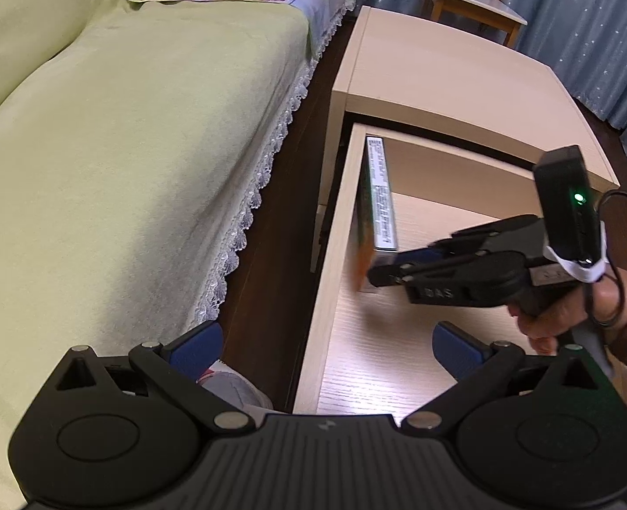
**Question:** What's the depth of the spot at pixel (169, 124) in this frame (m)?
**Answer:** 0.370

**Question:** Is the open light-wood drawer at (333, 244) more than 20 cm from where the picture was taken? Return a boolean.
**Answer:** true

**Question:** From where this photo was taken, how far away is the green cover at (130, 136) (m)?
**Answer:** 0.351

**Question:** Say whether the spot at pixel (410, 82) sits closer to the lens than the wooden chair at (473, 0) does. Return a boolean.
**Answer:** true

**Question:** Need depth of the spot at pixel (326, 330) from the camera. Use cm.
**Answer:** 22.9

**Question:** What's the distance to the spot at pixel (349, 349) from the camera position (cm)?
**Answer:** 31.2

